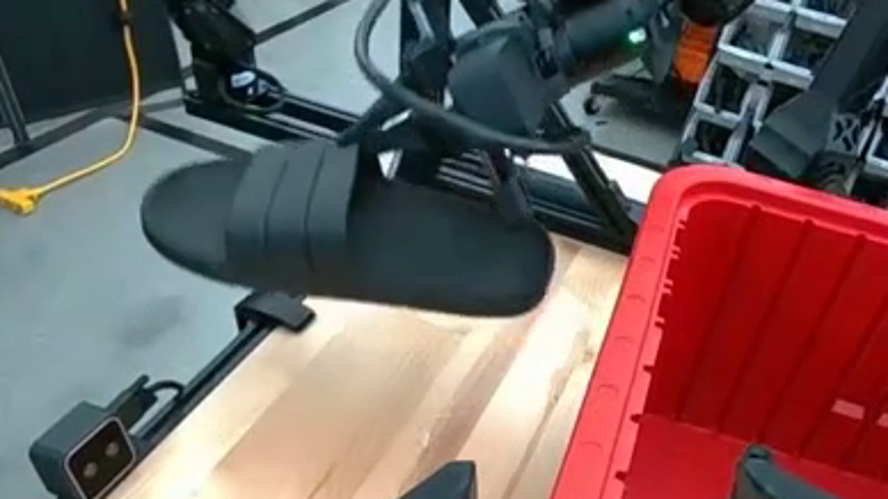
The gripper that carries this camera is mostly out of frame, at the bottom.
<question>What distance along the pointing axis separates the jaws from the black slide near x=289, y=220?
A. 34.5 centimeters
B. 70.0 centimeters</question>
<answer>A</answer>
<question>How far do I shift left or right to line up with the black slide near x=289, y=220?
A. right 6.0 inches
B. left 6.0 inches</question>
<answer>B</answer>
